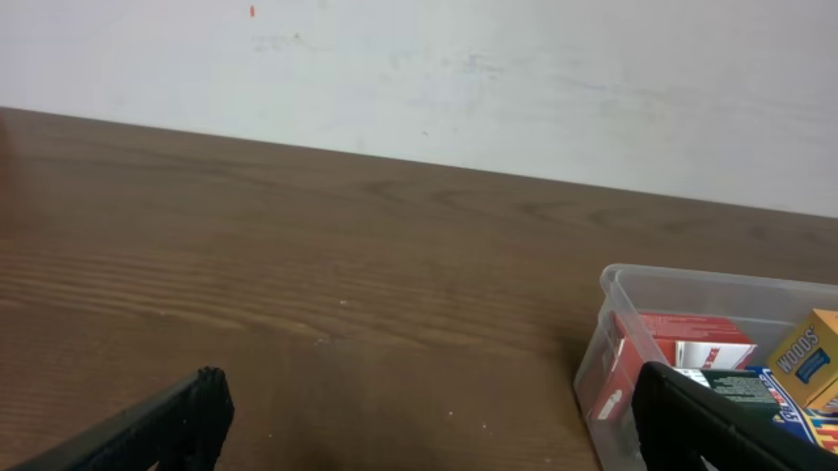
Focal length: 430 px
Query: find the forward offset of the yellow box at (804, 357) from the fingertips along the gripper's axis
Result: 14.9 cm ahead.
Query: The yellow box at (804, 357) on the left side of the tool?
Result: no
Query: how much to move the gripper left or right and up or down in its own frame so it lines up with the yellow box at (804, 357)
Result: You'd move 25.8 cm right and 12.6 cm down.
